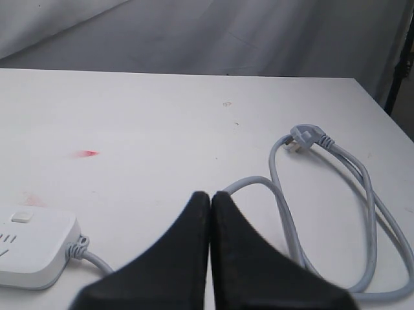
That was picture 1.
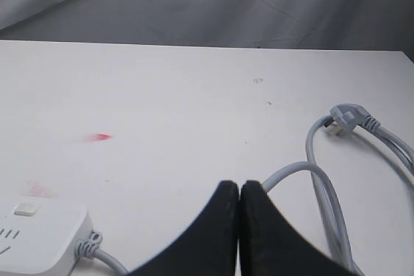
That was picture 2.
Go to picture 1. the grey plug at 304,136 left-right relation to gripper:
right
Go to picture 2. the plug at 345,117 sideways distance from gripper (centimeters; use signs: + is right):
+13.5
